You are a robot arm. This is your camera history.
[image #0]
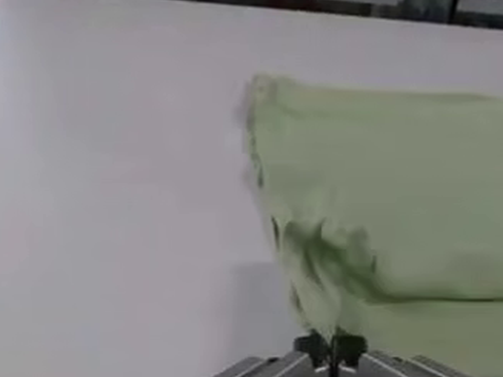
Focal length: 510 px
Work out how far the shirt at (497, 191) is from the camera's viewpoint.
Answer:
362 mm
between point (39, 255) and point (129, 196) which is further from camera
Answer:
point (129, 196)
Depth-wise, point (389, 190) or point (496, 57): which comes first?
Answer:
point (389, 190)
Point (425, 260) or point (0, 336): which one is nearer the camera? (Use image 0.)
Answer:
point (0, 336)
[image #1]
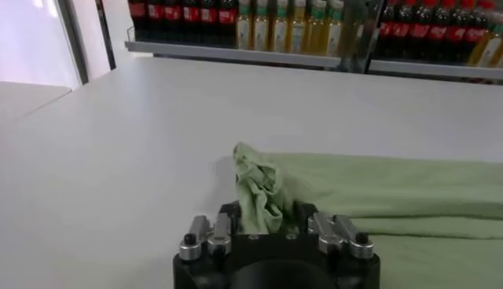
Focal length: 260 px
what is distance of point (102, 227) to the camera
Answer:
215 mm
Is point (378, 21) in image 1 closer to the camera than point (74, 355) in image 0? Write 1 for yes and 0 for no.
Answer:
0
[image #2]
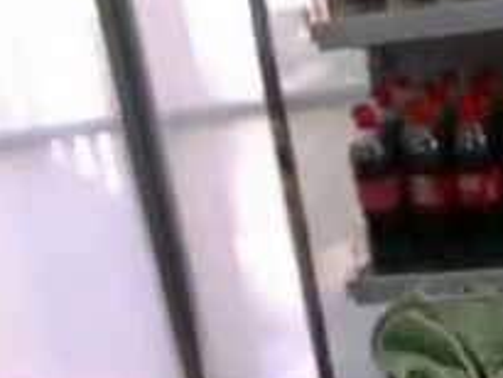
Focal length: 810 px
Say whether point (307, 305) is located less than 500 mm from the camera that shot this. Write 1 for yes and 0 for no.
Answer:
0
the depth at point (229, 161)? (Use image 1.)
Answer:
305 mm
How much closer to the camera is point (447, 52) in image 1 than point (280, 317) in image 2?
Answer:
965 mm
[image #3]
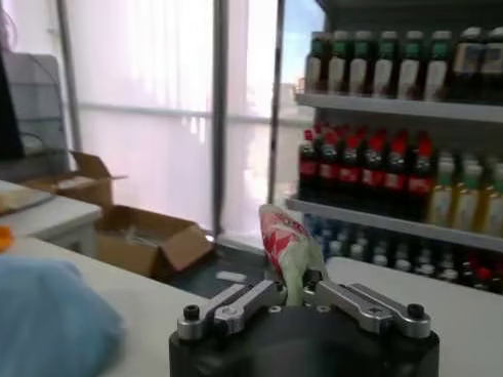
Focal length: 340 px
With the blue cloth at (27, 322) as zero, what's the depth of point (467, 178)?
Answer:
612 mm
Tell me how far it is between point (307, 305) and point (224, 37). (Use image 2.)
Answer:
934 mm
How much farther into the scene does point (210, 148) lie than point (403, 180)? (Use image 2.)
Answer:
845 mm
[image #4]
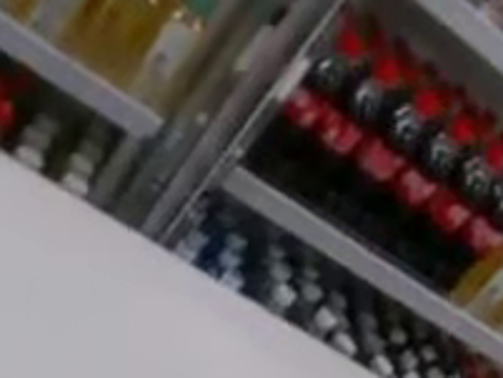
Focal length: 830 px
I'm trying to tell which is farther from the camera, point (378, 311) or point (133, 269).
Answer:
point (378, 311)
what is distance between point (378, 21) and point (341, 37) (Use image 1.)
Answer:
164 mm
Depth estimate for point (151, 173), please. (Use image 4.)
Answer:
1080 mm
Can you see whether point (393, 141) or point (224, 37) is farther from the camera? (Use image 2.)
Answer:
point (224, 37)
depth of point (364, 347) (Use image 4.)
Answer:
1388 mm
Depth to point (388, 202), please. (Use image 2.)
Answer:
1129 mm
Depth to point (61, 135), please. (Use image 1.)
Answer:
323 mm
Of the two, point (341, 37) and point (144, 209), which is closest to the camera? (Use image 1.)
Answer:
point (144, 209)
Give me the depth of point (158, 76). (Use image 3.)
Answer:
2159 mm
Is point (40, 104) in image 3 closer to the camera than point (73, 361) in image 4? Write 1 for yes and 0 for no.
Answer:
0
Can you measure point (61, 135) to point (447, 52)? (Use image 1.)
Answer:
1329 mm
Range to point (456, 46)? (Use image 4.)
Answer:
1448 mm
